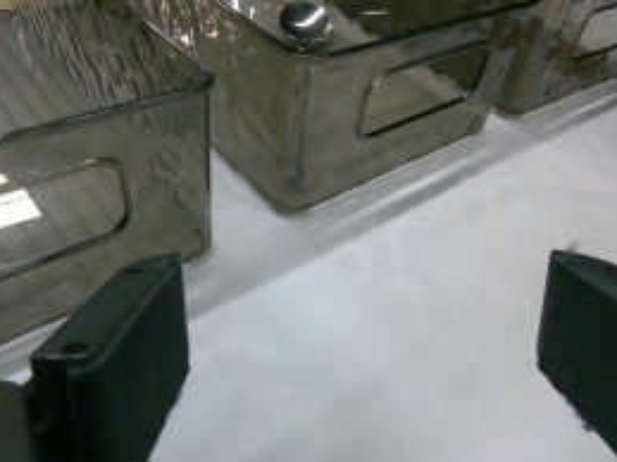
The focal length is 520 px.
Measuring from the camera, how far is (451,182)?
0.268 m

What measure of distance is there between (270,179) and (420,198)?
0.077 meters

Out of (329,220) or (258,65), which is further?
(329,220)

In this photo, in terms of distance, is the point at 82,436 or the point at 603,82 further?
the point at 603,82

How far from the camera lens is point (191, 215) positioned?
0.195 m

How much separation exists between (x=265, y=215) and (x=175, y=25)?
0.099m

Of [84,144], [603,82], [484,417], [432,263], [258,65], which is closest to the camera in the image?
[84,144]

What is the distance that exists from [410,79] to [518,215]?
12.7 centimetres

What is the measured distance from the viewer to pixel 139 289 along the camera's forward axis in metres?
0.084

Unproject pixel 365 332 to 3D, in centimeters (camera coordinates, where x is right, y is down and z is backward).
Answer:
(2.2, 3.8, -19.5)

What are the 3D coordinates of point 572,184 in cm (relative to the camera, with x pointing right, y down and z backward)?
(14.5, -2.5, -27.8)

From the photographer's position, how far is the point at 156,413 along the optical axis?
0.083 metres

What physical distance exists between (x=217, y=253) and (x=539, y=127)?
220 mm

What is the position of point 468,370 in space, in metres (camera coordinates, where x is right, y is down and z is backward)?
(0.059, 0.051, -0.187)

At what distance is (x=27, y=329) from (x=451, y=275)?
163mm

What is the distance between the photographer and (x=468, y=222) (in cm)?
24.6

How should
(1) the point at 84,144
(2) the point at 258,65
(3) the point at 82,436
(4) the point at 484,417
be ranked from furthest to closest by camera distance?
(2) the point at 258,65 > (4) the point at 484,417 > (1) the point at 84,144 > (3) the point at 82,436

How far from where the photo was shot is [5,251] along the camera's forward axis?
0.202 meters

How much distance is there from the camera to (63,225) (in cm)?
21.4

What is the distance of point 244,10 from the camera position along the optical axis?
0.390 m

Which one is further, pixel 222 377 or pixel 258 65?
pixel 258 65

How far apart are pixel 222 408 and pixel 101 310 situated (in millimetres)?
101

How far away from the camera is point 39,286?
0.167m
